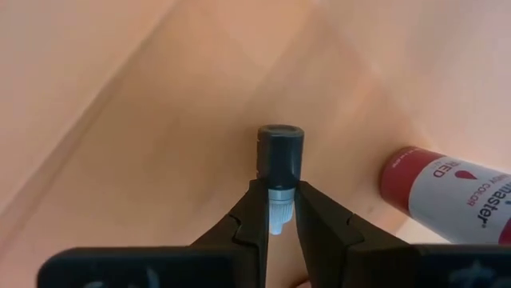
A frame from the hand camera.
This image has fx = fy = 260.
wrist view, how much up or down to line the jaws with the dark cap?
2.1 cm up
sideways move needed to align with the dark cap?
0.2 cm to the left
How far laterally do the gripper fingers have to travel to be aligned with the red-topped bottle?
6.4 cm to the right
